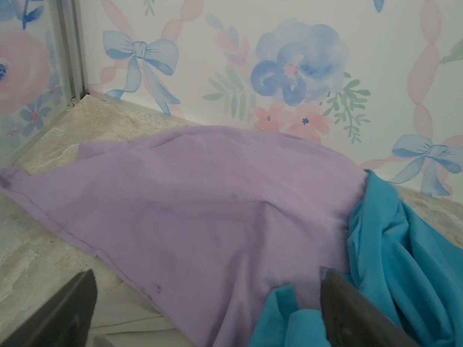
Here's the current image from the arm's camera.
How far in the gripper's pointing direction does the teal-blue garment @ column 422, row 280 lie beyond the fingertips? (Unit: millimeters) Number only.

68

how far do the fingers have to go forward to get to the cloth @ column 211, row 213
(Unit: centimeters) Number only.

15.3

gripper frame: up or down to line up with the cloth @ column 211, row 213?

down

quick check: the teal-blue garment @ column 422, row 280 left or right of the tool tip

right

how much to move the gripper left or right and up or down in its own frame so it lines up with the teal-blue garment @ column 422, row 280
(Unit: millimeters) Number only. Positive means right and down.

(171, 93)

